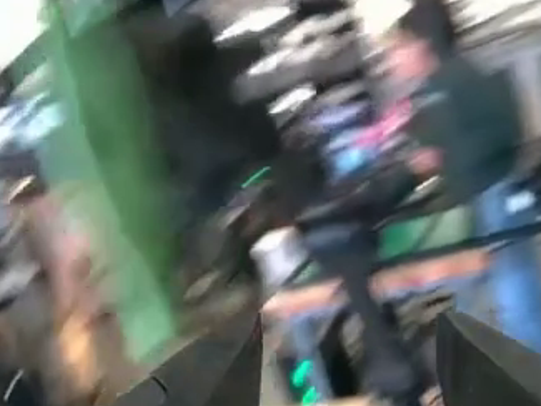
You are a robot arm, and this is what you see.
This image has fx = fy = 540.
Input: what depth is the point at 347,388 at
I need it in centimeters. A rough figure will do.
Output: 218 cm.
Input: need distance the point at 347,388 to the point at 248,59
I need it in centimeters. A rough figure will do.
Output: 216 cm.
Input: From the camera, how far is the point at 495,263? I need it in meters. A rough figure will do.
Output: 1.81 m.
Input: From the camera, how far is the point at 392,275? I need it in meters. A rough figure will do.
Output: 1.78 m.
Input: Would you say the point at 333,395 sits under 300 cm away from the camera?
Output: Yep.
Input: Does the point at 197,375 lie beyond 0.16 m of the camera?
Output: Nope.
